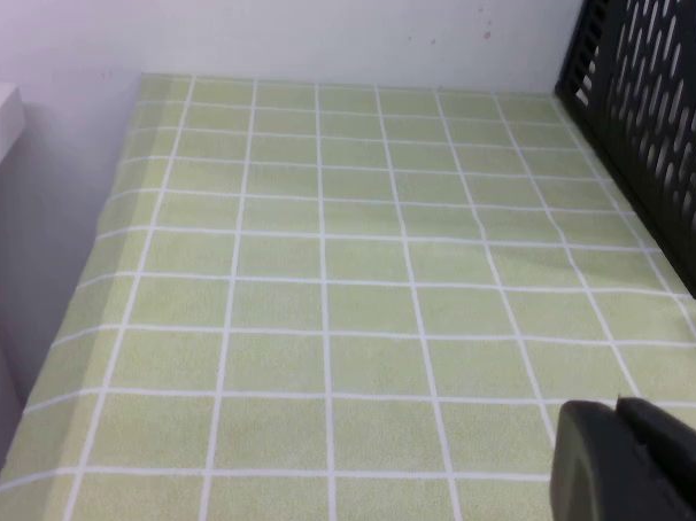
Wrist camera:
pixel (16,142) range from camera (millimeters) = 605
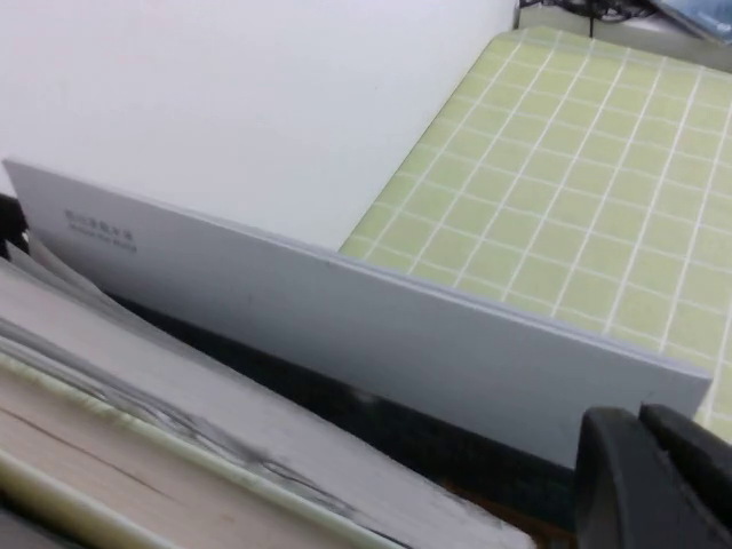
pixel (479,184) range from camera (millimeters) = 734
